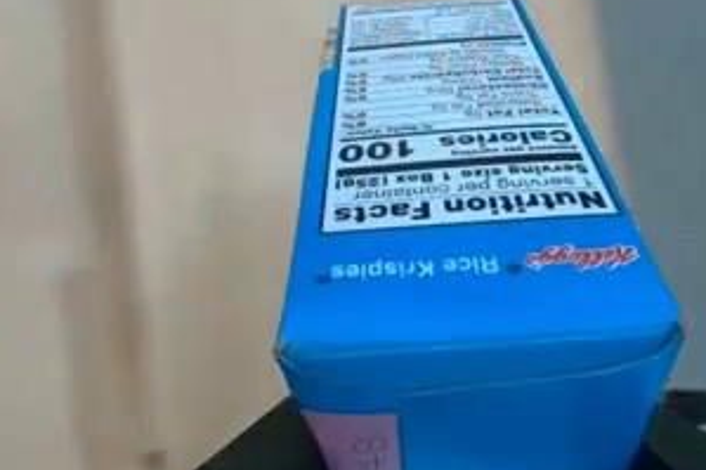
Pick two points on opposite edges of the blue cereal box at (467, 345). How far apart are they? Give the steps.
Physical size: about 3.8 cm
Edge pixels: (283, 316), (670, 377)
Apparent size = sqrt((670 - 283)^2 + (377 - 316)^2) = 392 px
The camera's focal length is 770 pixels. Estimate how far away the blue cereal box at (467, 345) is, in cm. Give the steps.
Depth = focal length * physical size / apparent size = 770 * 3.8 / 392 = 7.5 cm
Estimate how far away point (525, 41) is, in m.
0.13
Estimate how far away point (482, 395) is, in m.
0.07
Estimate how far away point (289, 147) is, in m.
0.27
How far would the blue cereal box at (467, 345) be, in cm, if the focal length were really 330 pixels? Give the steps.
Depth = focal length * physical size / apparent size = 330 * 3.8 / 392 = 3.2 cm
